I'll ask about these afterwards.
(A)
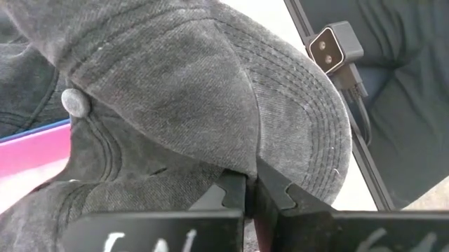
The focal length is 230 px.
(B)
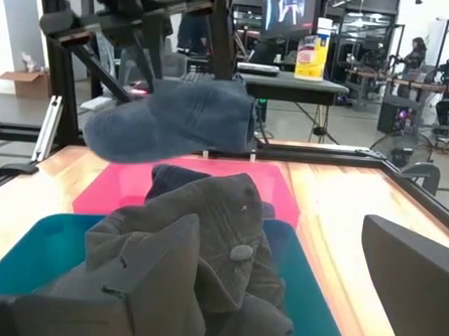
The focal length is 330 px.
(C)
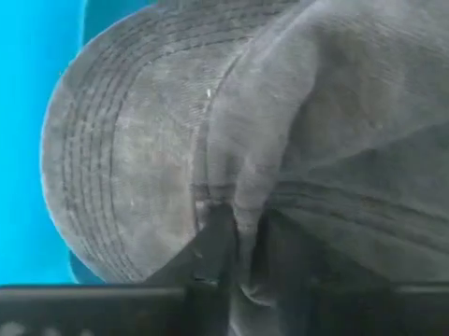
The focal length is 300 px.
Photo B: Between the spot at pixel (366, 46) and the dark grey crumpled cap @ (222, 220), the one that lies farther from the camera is the spot at pixel (366, 46).
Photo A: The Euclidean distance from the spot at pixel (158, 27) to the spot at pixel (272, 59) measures 0.053 metres.
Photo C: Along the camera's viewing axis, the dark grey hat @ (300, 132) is 0.103 metres out.
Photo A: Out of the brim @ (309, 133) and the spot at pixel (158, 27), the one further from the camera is the brim @ (309, 133).
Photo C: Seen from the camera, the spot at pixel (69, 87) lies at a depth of 0.121 metres.
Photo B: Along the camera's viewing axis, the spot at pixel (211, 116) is 0.321 metres out.
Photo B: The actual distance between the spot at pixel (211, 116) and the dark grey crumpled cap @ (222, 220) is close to 0.106 metres.
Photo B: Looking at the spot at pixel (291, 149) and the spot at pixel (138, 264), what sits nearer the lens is the spot at pixel (138, 264).
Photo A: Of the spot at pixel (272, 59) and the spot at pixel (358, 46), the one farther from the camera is the spot at pixel (358, 46).
